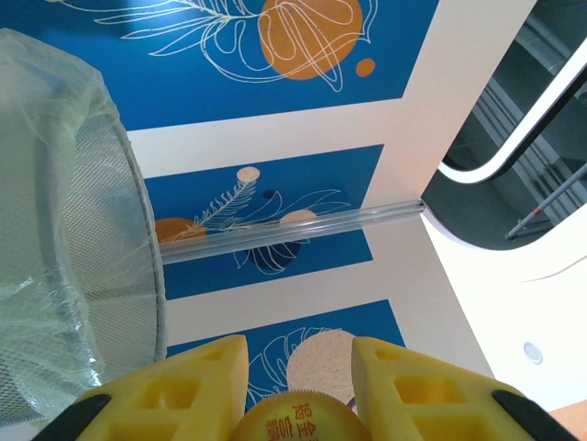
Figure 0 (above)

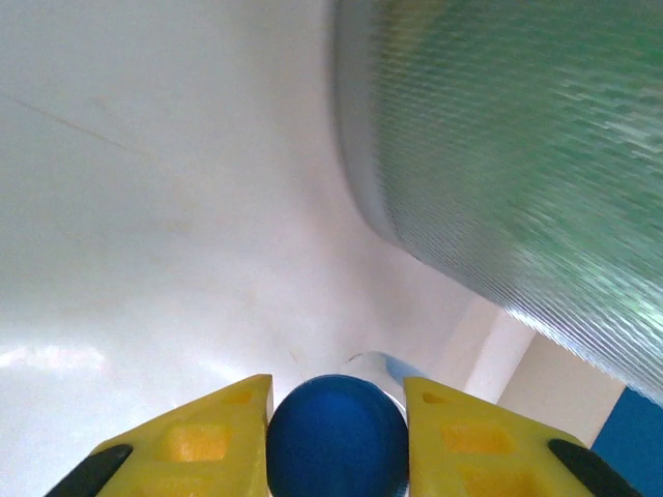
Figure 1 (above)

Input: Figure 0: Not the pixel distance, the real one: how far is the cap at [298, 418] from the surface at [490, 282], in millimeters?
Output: 2539 mm.
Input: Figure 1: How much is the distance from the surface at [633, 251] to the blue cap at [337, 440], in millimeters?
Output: 69 mm.
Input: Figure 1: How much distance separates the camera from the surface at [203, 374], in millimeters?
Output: 136 mm.
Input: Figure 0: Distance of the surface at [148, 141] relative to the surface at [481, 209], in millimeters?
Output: 2505 mm.
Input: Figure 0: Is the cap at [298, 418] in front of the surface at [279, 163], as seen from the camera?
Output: Yes.
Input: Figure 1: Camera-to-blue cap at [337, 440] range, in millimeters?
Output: 72 mm.
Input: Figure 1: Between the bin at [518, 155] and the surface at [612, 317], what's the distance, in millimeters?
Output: 47 mm.
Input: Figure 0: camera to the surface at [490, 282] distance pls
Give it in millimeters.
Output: 2260 mm.
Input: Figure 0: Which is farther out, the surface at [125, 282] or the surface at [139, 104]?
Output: The surface at [139, 104].
